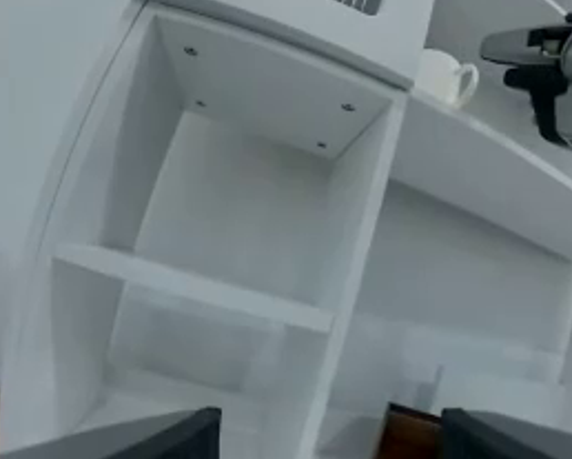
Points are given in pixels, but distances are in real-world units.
direct distance the spot at (533, 143)–the spot at (58, 233)	0.800 m
the spot at (544, 56)/the spot at (444, 338) farther from lens	the spot at (444, 338)
the spot at (267, 260) z distance from camera	0.555 m
deeper object, the spot at (533, 143) vs the spot at (473, 83)	the spot at (533, 143)
